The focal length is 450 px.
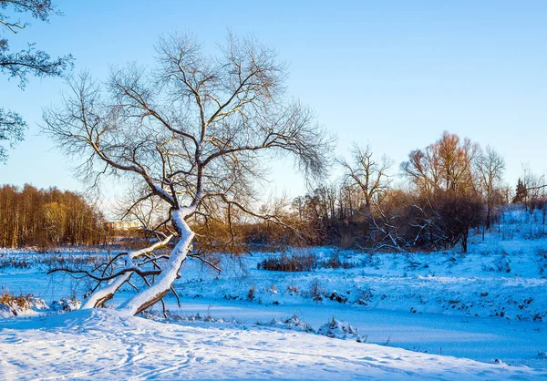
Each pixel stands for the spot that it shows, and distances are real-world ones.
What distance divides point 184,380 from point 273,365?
1157 mm

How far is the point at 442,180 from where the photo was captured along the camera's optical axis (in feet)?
155

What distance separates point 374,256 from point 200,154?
61.4 ft

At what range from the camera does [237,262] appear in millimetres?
12938

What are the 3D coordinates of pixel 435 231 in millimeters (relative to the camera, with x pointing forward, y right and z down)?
(31656, 11363, 2849)

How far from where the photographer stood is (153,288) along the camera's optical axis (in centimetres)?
916

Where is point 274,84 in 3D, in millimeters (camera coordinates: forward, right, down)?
(11094, 34, -2614)

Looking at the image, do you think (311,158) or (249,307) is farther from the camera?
(249,307)

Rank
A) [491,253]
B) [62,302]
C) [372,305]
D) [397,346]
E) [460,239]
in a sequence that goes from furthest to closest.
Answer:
[460,239] > [491,253] > [372,305] > [62,302] > [397,346]

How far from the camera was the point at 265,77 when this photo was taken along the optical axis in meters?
11.1

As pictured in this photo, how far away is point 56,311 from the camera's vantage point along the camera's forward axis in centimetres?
1216

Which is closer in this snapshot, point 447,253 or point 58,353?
point 58,353

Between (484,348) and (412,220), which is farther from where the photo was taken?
(412,220)

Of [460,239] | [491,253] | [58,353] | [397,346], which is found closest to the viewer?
[58,353]

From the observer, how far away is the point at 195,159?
11016 millimetres

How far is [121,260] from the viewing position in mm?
21812

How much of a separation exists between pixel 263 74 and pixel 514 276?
1314 centimetres

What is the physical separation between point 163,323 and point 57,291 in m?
11.7

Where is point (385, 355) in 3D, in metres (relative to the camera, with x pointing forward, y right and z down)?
(6.38, 1.58, 2.34)

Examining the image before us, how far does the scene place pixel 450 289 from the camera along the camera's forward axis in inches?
594

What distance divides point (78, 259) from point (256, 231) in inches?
698

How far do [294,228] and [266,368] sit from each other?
6.02 metres

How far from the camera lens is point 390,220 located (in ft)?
112
